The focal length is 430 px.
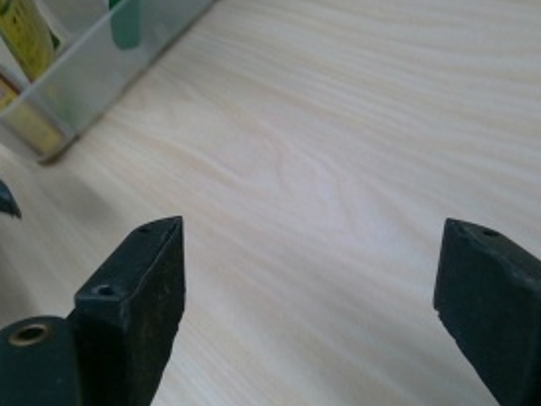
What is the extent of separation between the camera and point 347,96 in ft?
0.80

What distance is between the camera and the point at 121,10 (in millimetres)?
285

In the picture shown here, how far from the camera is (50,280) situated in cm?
24.1

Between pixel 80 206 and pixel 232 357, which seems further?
pixel 80 206

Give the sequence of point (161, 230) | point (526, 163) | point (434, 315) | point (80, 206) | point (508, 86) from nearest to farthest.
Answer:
1. point (161, 230)
2. point (434, 315)
3. point (526, 163)
4. point (508, 86)
5. point (80, 206)

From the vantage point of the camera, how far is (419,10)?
0.868 feet

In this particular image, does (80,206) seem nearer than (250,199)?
No

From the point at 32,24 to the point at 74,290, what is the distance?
17.6cm

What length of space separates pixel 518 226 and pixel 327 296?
0.267ft

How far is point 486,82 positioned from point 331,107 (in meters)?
0.08

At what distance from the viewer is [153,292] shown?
3.07 inches

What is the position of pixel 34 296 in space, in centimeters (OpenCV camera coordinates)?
(-13.2, 5.2, 23.8)

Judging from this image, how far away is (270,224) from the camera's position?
0.21 metres

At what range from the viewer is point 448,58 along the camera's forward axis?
235mm

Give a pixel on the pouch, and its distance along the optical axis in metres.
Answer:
[18, 16], 0.263 metres

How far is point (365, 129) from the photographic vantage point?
0.23m

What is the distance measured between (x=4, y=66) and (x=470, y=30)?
0.891 feet

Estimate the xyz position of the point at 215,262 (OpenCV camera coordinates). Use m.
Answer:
(-0.027, 0.029, 0.211)

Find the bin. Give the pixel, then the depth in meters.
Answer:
(96, 70), 0.291 meters
